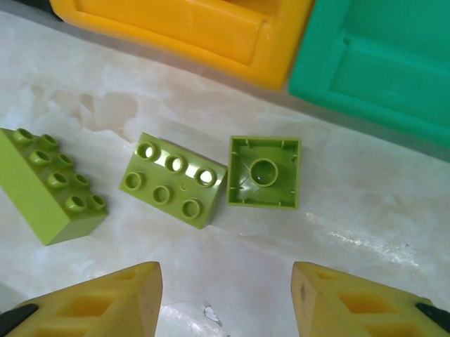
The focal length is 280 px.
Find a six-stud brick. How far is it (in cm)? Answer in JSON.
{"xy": [174, 179], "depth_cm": 13.4}
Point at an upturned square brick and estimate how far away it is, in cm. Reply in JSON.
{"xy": [264, 173], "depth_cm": 13.1}
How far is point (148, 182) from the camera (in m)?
0.136
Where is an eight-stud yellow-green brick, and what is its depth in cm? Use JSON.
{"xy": [50, 184], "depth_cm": 13.6}
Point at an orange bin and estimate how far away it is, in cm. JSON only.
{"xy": [190, 24], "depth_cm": 11.6}
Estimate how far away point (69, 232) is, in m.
0.139
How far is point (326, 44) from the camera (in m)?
0.096
